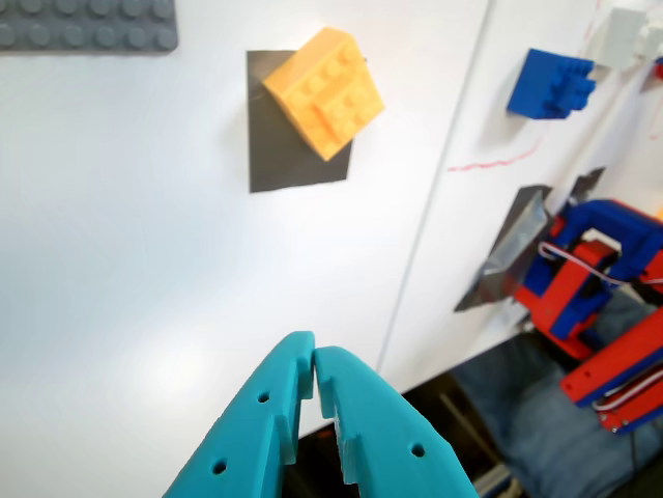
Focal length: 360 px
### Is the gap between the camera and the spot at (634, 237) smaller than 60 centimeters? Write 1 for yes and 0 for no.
1

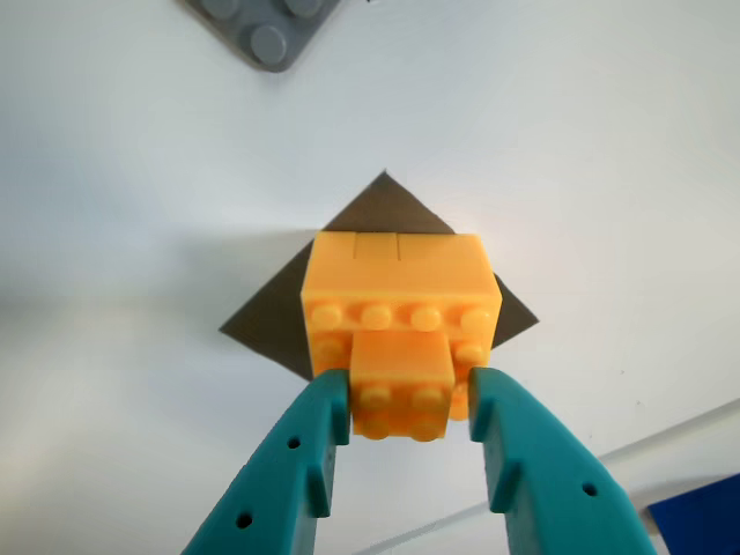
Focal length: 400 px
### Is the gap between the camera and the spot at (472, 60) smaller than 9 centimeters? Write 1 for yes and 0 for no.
1

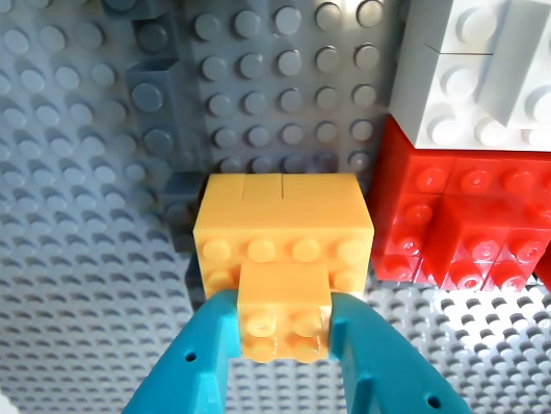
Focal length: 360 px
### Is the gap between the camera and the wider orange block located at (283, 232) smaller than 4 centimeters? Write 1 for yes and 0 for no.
0

